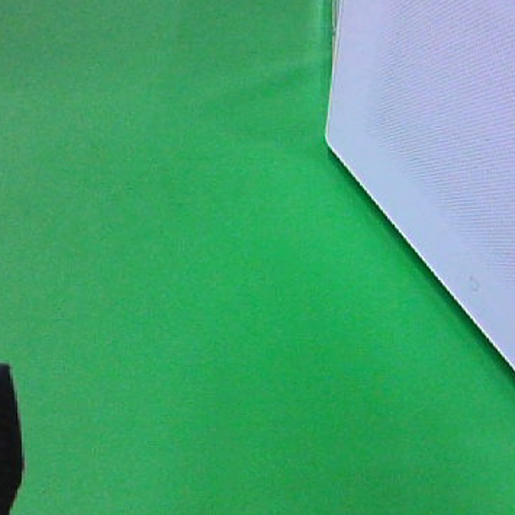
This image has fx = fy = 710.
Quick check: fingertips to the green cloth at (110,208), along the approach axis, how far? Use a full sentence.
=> The approach-axis offset between the TCP and the green cloth at (110,208) is 34.3 cm.
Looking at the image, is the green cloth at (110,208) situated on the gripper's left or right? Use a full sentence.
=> The lateral correction needed for the green cloth at (110,208) is to the left.
